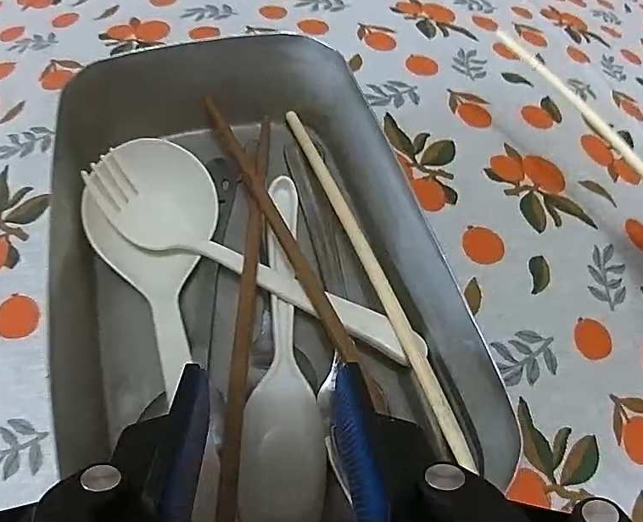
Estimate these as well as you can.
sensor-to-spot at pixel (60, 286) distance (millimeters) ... 151
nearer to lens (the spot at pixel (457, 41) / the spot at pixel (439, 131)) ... spot at pixel (439, 131)
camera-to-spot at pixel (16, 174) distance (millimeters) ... 234
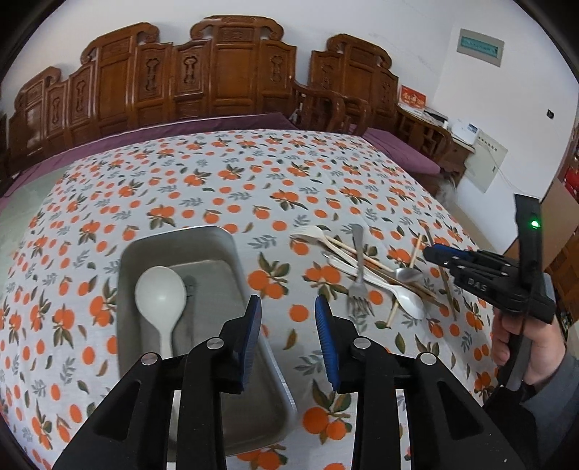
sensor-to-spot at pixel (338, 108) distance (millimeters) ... 690
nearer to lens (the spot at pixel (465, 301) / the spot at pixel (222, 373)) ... spot at pixel (222, 373)
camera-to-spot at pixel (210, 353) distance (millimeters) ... 70
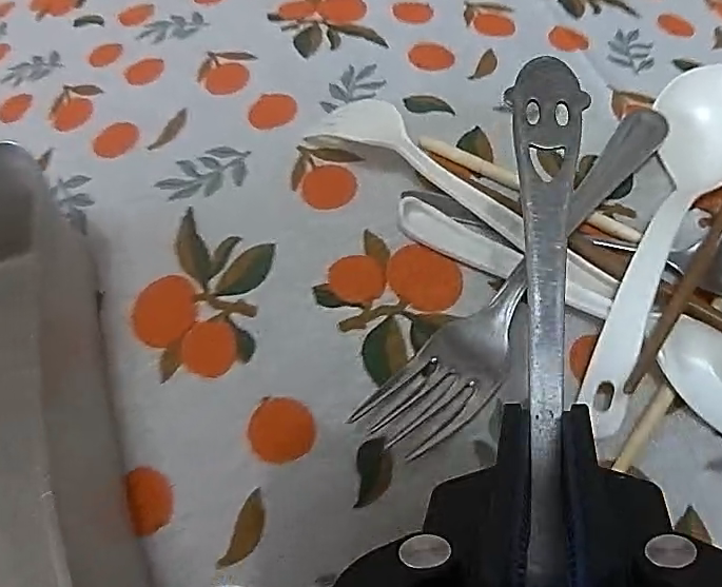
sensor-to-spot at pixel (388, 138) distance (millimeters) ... 241
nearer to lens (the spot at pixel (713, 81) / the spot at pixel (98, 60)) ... spot at pixel (713, 81)
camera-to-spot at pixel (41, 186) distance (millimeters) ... 179
